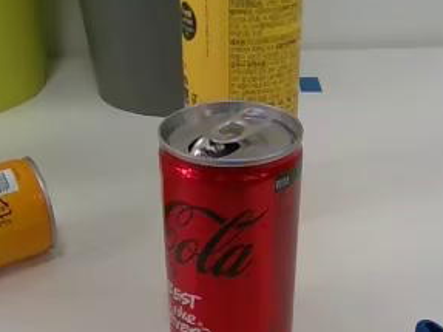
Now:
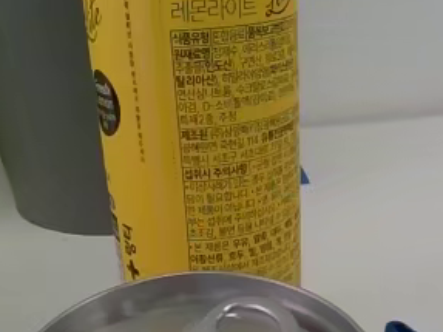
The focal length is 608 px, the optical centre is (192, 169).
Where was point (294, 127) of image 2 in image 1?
[296, 42]
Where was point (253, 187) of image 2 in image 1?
[269, 75]
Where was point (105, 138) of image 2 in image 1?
[185, 41]
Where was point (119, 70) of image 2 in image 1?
[198, 3]
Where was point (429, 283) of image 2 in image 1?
[391, 160]
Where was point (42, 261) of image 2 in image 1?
[122, 131]
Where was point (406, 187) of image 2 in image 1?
[394, 99]
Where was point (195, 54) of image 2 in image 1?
out of view
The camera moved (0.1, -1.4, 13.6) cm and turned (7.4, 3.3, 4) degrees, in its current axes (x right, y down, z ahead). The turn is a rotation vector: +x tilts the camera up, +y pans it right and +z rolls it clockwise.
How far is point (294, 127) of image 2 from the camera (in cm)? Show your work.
Same point in image 1: (296, 42)
Lens distortion: small
Without the rotation = (296, 42) rotated by (-7.4, -3.3, -4) degrees = (252, 117)
Parallax in x = 252 - 294 = -42 px
Pixels from centre = 252 - 192 = 60 px
Depth = (focal length * move right - pixels from centre * move ahead) / parallax = (608 * 0.1 - 60 * 13.6) / (-42) = (60.8 - 816) / (-42) = -755.2 / (-42) = 18.0 cm
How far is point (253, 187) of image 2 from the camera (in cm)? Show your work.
Same point in image 1: (269, 75)
Lens distortion: small
Without the rotation = (269, 75) rotated by (-7.4, -3.3, -4) degrees = (229, 151)
Parallax in y = 151 - 187 = -36 px
Pixels from centre = 151 - 169 = -18 px
Depth = (focal length * move down - pixels from centre * move ahead) / parallax = (608 * (-1.4) - (-18) * 13.6) / (-36) = (-851.2 - (-244.8)) / (-36) = -606.4 / (-36) = 16.8 cm
